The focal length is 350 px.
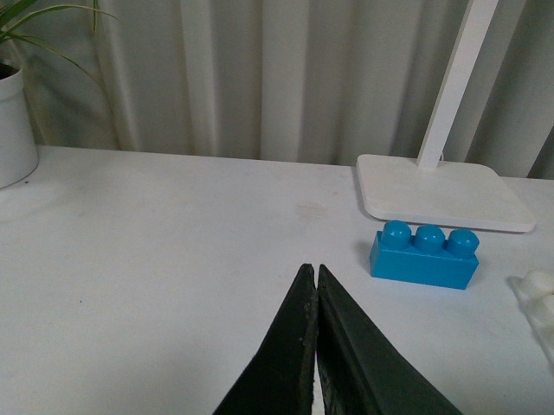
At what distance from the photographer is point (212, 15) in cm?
49.4

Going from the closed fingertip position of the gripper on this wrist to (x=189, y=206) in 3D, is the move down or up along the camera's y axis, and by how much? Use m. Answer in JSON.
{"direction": "up", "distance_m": 0.027}

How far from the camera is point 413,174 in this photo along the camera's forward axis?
20.40 inches

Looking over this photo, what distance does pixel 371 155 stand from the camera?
0.565m

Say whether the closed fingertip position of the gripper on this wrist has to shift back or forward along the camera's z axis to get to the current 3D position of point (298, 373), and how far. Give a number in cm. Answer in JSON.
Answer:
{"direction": "back", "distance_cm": 4.1}

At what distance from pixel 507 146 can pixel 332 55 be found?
339 mm

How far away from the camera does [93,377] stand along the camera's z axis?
25.7 centimetres

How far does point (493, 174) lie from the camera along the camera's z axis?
534mm

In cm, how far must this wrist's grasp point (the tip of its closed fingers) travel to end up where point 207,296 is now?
24.8

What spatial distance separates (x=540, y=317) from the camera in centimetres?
31.6

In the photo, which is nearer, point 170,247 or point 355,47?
point 170,247

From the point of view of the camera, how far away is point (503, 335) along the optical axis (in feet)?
1.009

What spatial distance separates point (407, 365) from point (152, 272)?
0.326m

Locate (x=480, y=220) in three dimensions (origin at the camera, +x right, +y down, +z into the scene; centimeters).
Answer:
(25.5, 1.0, 42.9)

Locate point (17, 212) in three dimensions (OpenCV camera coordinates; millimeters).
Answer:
(-317, 0, 419)

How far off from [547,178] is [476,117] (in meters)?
0.223

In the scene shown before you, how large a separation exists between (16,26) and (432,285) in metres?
0.609

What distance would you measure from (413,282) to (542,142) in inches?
15.91

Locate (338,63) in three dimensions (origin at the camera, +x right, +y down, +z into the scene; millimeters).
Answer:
(100, -239, 551)

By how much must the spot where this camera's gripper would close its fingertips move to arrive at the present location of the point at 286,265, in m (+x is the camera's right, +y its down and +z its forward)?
(0.001, 0.038, 0.267)

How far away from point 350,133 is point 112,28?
1.342 ft

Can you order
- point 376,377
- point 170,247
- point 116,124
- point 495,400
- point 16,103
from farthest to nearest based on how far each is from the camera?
point 116,124, point 16,103, point 170,247, point 495,400, point 376,377

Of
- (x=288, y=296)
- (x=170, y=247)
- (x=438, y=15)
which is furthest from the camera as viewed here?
(x=438, y=15)

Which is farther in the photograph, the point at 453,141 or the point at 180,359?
the point at 453,141

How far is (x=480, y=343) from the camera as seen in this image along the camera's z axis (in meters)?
0.299

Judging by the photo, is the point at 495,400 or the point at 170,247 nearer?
the point at 495,400

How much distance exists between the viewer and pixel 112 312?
30.7 centimetres
